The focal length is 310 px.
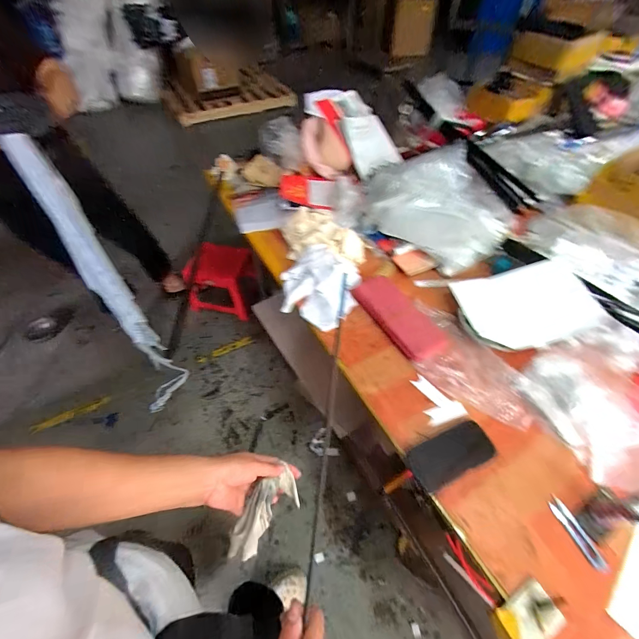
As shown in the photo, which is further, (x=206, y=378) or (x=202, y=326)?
(x=202, y=326)

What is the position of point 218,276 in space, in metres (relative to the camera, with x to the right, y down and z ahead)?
(-0.485, -0.208, 1.502)

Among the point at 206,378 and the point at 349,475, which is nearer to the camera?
the point at 349,475

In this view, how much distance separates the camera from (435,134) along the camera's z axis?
1.17 m

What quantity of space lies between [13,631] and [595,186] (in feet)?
4.31

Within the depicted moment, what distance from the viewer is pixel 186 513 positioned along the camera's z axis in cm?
110.4

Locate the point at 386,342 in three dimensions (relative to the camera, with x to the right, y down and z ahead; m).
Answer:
(0.155, 0.054, 0.729)

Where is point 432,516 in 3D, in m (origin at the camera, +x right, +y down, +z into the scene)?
(0.377, 0.659, 1.050)

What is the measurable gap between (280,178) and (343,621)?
1433 millimetres

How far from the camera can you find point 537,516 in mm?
538

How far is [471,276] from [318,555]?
100.6cm

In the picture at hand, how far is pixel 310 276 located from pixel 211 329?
3.097 ft

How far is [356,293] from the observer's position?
0.82 m

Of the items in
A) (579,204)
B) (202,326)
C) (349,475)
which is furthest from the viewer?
(202,326)

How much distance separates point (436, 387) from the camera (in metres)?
0.67

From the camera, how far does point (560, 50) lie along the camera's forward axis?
1.19 m

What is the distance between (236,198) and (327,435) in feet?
3.12

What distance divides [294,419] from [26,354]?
4.310ft

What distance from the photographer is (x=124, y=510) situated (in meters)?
0.35

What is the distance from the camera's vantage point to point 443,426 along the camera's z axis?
2.055 feet

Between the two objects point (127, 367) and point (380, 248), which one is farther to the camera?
point (127, 367)

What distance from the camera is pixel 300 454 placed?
4.127 ft

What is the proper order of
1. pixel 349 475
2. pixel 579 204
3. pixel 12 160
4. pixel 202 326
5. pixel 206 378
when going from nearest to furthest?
1. pixel 12 160
2. pixel 579 204
3. pixel 349 475
4. pixel 206 378
5. pixel 202 326
